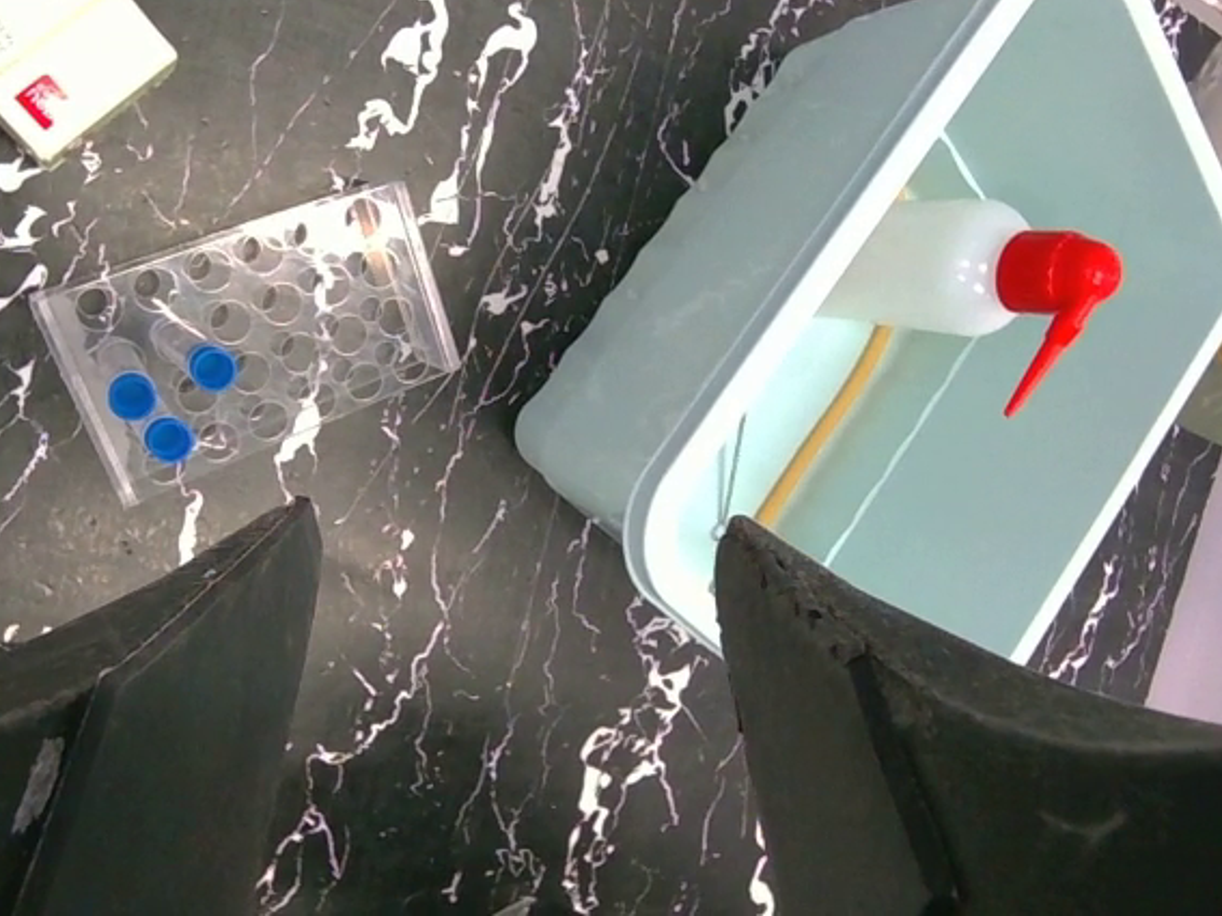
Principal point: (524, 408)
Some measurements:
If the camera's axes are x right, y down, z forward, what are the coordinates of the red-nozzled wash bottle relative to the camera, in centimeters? 17.6, -5.8, 39.1
